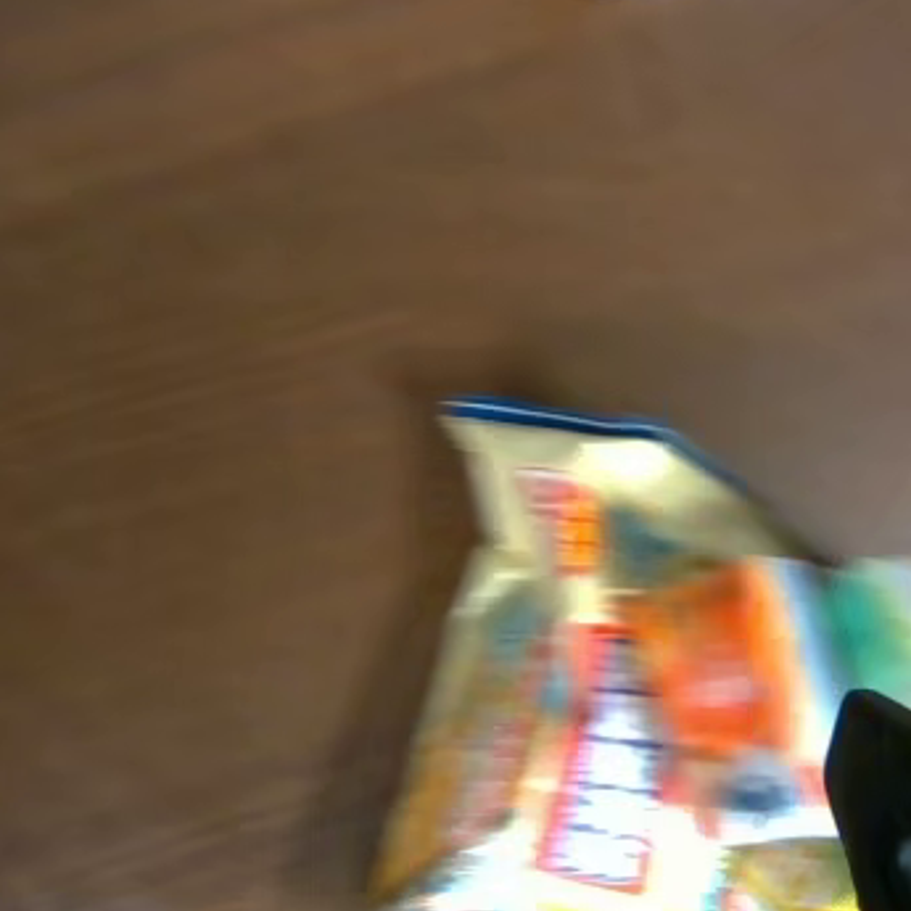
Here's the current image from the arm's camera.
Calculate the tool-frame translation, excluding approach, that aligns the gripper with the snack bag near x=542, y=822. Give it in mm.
42 millimetres to the right and 158 millimetres down.
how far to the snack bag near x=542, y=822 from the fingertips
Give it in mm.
204 millimetres.
